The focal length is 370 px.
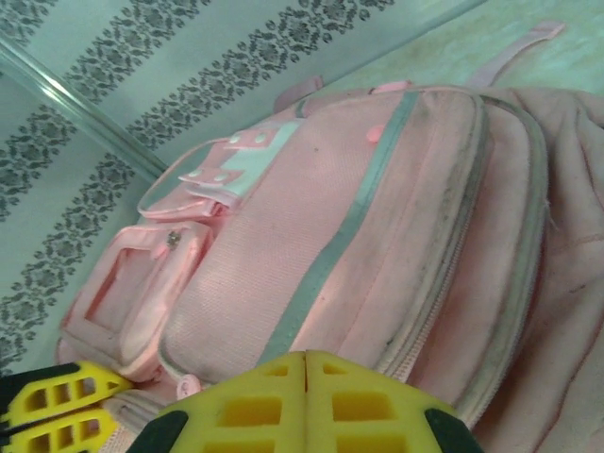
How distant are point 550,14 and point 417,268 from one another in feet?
1.080

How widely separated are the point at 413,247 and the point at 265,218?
0.104 m

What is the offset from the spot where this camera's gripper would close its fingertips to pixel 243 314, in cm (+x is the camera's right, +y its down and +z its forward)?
(-3.1, 0.8, 10.0)

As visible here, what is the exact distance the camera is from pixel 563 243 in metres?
0.173

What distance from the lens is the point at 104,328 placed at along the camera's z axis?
279 millimetres

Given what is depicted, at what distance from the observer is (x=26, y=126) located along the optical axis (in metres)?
0.649

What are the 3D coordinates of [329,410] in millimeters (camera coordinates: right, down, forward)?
(5, 31, 65)

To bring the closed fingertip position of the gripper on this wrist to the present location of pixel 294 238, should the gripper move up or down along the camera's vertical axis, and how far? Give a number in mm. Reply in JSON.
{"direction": "up", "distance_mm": 31}

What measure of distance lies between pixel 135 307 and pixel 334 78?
0.444m

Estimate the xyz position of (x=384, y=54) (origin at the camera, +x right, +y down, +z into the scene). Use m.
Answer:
(0.112, -0.240, 0.503)

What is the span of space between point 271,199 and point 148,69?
51.7 centimetres

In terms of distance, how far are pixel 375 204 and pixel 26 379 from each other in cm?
20.9

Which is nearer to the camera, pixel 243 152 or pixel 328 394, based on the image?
pixel 328 394

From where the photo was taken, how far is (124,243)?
330mm

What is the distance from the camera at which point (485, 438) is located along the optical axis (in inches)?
6.06

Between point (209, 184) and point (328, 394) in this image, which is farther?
point (209, 184)

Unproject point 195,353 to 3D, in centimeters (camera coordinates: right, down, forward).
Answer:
(-5.4, 6.3, 18.8)

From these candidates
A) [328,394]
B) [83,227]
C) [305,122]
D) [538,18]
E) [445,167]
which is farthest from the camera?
[83,227]

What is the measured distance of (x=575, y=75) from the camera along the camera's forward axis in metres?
0.277

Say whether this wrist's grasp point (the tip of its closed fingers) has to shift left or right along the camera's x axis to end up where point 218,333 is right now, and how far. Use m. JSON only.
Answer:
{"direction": "left", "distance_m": 0.044}

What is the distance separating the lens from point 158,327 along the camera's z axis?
0.227 metres

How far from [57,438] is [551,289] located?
264 mm

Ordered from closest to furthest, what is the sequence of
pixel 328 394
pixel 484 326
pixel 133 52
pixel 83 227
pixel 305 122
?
1. pixel 328 394
2. pixel 484 326
3. pixel 305 122
4. pixel 133 52
5. pixel 83 227

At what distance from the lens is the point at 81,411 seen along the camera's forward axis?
0.211 metres

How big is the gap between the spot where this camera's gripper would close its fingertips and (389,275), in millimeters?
73

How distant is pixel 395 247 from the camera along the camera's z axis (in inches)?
6.41

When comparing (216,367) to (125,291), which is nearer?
(216,367)
